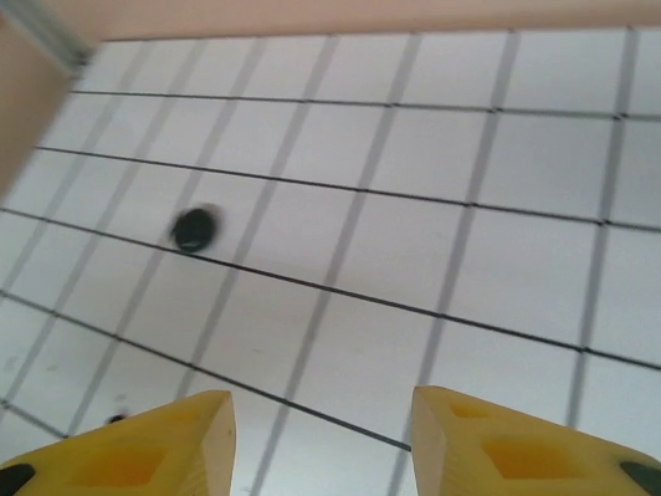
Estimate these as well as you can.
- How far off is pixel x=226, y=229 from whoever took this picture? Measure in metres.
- 0.496 metres
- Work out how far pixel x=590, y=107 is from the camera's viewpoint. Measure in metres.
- 0.420 metres
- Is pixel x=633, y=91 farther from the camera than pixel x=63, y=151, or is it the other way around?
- Pixel x=63, y=151
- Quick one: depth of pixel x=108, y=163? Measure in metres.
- 0.604 metres
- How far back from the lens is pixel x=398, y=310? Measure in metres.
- 0.402 metres
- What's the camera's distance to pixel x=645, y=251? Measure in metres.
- 0.360 metres
